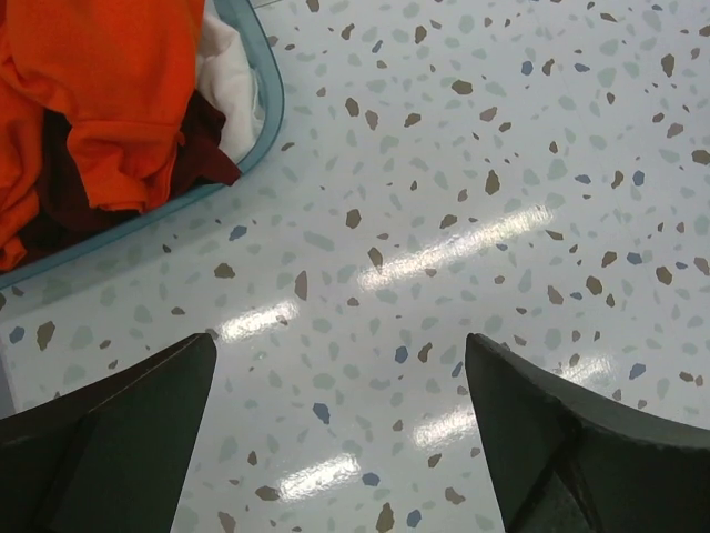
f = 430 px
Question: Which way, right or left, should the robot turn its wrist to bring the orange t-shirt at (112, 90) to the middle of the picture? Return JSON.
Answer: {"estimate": "left"}

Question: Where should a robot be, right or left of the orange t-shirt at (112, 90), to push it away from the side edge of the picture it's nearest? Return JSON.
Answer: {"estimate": "left"}

